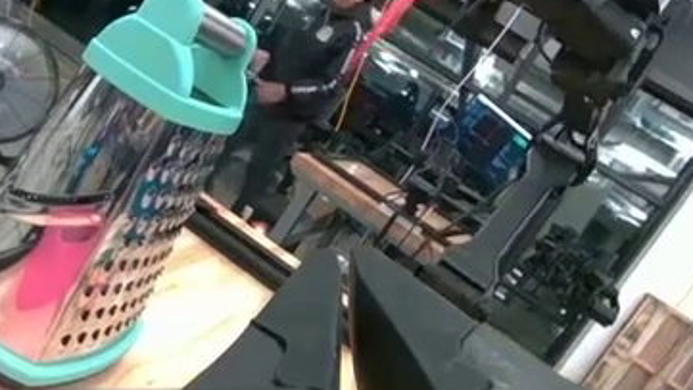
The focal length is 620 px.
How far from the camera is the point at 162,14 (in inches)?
13.50

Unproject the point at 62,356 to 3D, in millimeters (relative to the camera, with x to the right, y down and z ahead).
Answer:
(-173, 98, 368)

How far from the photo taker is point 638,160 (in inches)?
185.95

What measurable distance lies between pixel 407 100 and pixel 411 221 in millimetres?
2616

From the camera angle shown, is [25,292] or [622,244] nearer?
[25,292]

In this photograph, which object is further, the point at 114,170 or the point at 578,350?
the point at 578,350

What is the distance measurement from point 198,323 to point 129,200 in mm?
260

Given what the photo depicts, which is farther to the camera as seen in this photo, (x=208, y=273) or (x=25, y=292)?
(x=208, y=273)

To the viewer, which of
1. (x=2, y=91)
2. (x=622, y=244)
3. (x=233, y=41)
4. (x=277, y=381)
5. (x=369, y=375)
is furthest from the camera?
(x=622, y=244)

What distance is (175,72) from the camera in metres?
0.342

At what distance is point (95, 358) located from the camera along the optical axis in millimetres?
395

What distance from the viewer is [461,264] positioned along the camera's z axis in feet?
2.510

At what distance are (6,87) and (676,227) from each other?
14.649ft

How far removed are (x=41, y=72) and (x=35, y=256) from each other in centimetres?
274.2

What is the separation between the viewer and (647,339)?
482.0 cm

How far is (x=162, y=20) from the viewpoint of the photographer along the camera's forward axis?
343mm

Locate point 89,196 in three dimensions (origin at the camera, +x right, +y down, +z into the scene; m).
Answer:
(-0.148, 0.001, 0.346)

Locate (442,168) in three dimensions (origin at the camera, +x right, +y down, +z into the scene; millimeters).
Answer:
(514, -150, 3453)

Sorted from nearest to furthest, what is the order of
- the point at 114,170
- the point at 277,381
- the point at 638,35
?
1. the point at 277,381
2. the point at 114,170
3. the point at 638,35

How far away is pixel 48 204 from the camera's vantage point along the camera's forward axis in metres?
0.346

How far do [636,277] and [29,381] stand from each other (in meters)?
4.997

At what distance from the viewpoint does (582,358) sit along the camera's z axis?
4.864 m

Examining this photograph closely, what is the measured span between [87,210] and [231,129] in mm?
108
